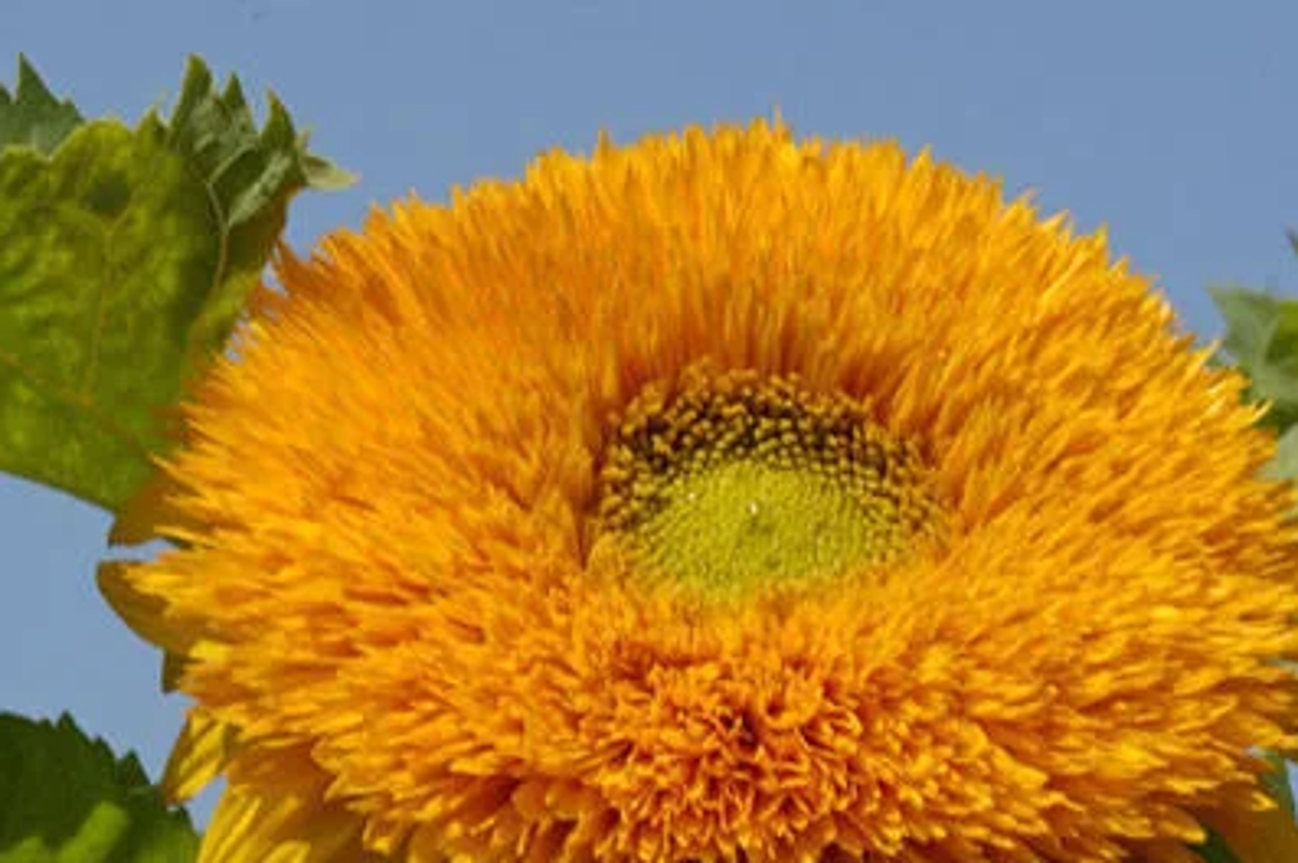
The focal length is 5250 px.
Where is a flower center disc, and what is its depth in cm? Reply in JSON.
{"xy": [756, 488], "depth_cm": 70.6}
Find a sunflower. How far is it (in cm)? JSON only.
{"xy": [724, 596], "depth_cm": 69.7}
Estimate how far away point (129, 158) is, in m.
0.731
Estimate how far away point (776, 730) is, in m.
0.671
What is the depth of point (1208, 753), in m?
0.675
